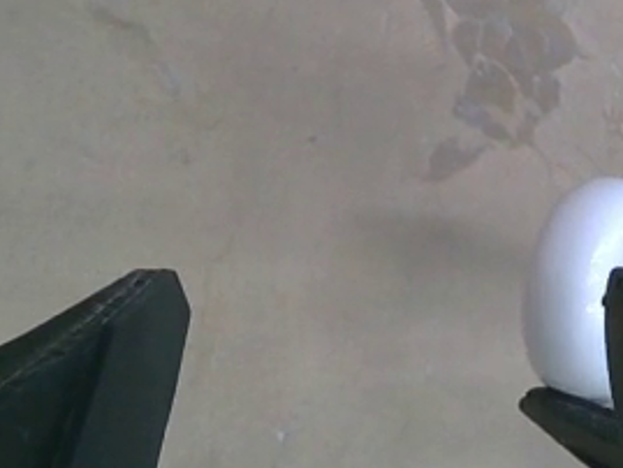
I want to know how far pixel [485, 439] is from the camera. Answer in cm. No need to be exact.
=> It's roughly 33 centimeters from the lens.
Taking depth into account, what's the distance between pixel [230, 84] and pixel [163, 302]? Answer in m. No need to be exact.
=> They're about 0.14 meters apart.
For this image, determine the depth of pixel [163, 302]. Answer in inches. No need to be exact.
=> About 6 inches.
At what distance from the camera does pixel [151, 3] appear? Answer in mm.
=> The camera is 258 millimeters from pixel [151, 3].
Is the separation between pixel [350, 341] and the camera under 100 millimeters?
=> No.
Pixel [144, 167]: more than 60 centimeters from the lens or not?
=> No.
